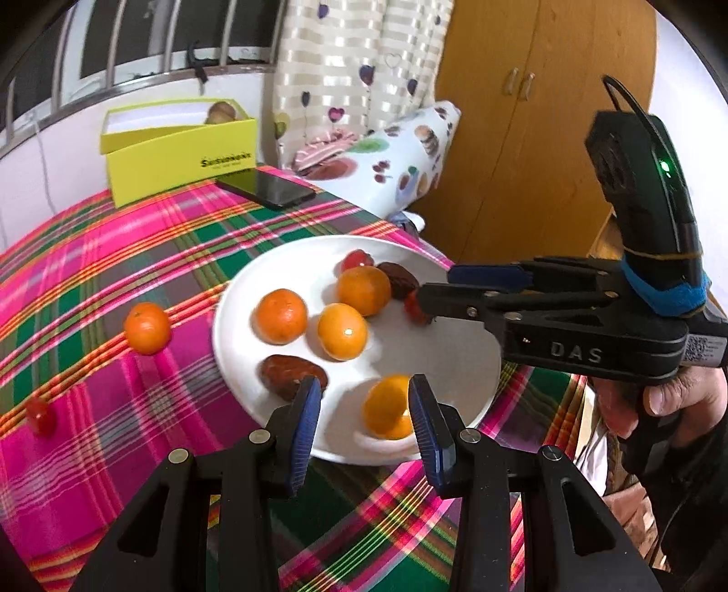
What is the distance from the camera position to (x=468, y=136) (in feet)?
2.468

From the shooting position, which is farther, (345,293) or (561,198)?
(561,198)

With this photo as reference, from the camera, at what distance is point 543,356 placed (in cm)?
9.4

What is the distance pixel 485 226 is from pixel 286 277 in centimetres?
85.1

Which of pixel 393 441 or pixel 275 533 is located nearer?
pixel 275 533

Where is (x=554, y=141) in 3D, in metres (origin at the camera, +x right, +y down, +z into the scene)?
(0.563, -0.494, 0.573)

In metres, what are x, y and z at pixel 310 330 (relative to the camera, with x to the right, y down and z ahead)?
(-0.037, 0.015, 0.193)

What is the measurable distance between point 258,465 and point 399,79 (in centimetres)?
93.6

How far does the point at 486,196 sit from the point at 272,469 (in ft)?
3.166

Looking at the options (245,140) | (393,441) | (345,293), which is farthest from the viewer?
(245,140)

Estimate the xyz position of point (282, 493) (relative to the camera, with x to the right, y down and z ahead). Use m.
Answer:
(-0.022, 0.051, 0.063)

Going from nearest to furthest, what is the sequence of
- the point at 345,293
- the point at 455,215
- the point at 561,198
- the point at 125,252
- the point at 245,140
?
the point at 345,293 < the point at 125,252 < the point at 245,140 < the point at 561,198 < the point at 455,215

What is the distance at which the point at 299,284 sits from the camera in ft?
0.728

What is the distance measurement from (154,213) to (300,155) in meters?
0.447

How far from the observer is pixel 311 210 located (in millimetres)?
333

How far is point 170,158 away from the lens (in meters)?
0.315

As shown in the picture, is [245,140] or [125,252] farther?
[245,140]

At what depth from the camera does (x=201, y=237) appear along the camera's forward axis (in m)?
0.260

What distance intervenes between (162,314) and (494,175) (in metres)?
0.935

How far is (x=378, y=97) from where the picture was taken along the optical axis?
25.37 inches

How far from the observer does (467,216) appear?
899mm

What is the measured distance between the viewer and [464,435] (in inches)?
3.03

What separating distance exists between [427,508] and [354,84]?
0.845m
